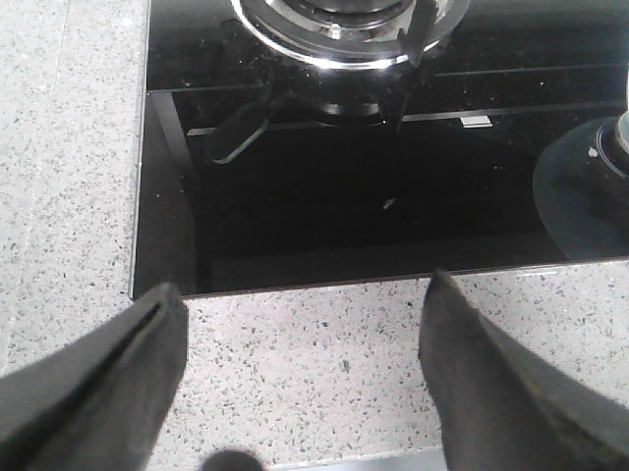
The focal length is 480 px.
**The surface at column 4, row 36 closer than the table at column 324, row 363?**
Nope

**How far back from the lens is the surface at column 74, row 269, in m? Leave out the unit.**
0.263

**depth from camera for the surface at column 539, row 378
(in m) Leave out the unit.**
0.077

